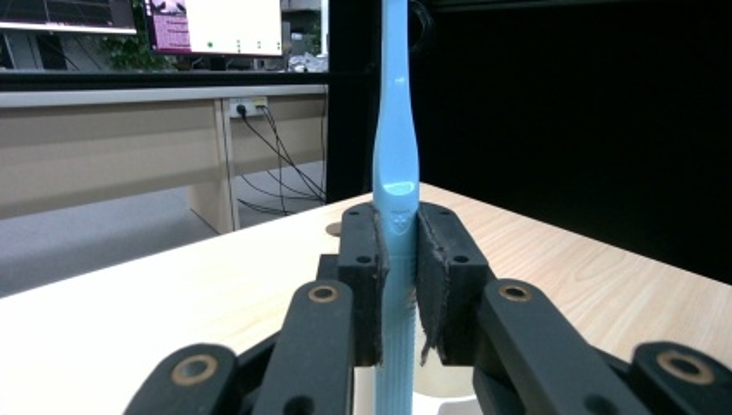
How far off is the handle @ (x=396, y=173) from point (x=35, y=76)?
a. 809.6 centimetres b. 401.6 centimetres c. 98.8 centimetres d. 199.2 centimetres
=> c
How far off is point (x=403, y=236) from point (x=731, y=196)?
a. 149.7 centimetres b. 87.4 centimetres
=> b
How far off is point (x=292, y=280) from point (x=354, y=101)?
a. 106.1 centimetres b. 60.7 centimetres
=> a
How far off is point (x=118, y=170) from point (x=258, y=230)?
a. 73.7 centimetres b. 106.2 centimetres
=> b
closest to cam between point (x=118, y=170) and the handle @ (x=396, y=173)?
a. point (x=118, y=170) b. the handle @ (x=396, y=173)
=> b
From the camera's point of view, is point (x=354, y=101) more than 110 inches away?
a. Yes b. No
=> b
